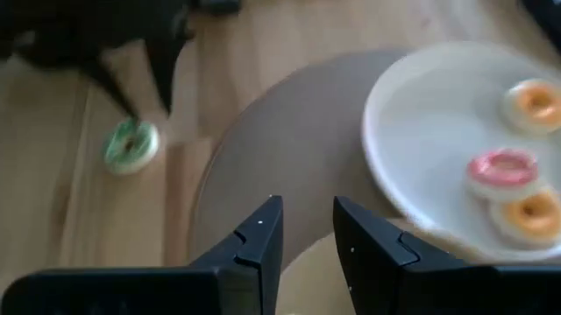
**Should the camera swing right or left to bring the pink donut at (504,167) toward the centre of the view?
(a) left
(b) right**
(b) right

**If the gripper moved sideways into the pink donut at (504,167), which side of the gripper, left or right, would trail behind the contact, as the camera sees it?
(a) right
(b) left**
(b) left

